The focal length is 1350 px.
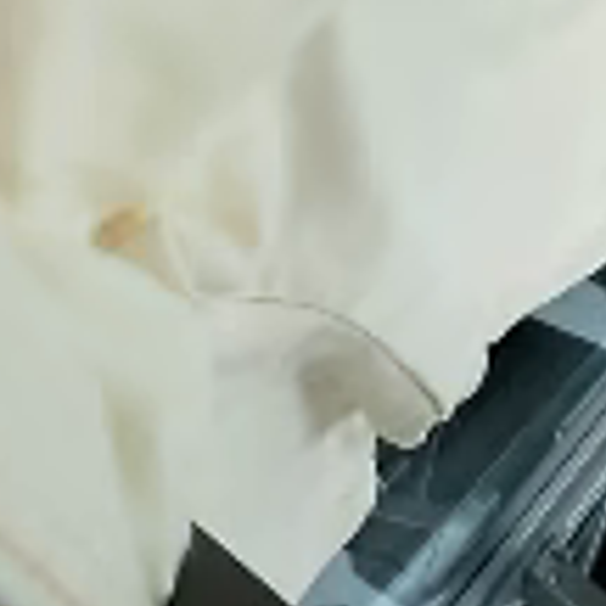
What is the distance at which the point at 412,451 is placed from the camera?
0.505m

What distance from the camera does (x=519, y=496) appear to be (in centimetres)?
61.6

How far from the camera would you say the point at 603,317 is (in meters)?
0.633

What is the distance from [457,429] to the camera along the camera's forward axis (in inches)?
20.84

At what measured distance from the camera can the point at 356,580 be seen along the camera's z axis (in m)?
0.460
